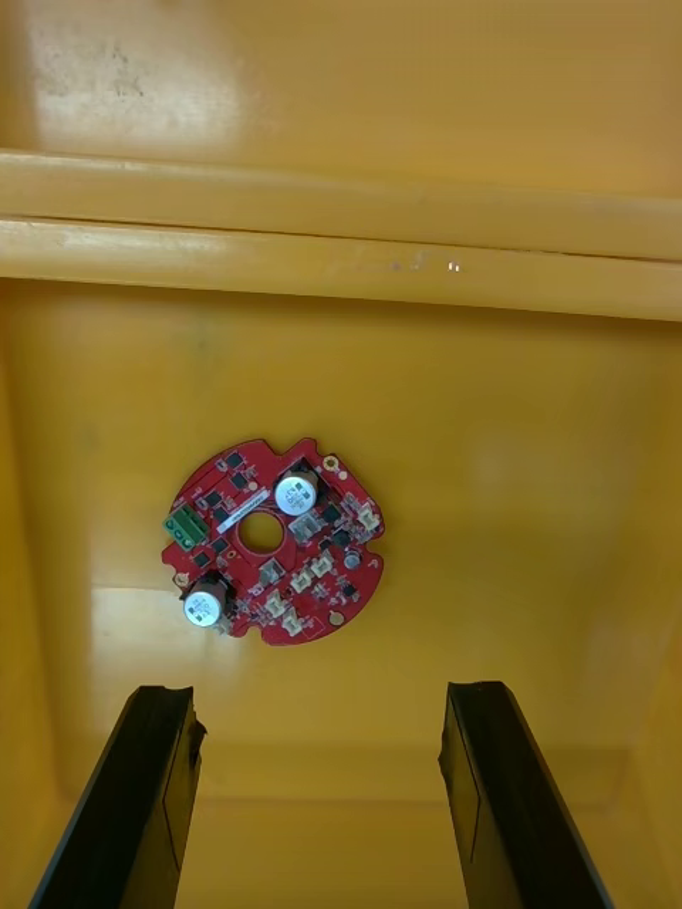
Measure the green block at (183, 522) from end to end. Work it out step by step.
Actual size ≈ 1.7 cm
Endpoints: (173, 511), (200, 543)
Size in the image = √((200 - 173)² + (543 - 511)²) = 42 px
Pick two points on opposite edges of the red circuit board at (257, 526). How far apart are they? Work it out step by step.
Actual size ≈ 9.3 cm
Endpoints: (194, 474), (359, 610)
Size in the image = √((359 - 194)² + (610 - 474)²) = 214 px
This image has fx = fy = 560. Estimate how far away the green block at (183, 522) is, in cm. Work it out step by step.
Depth = focal length · actual size / size in the image = 560 · 1.7 / 42 = 22.7 cm
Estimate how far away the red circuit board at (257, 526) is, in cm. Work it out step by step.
Depth = focal length · actual size / size in the image = 560 · 9.3 / 214 = 24.3 cm
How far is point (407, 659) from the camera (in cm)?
27.1
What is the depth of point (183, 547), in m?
0.235
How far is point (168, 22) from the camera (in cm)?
18.1
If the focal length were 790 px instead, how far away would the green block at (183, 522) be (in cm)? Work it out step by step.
Depth = focal length · actual size / size in the image = 790 · 1.7 / 42 = 32.0 cm
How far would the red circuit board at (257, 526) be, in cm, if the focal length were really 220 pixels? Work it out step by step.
Depth = focal length · actual size / size in the image = 220 · 9.3 / 214 = 9.6 cm
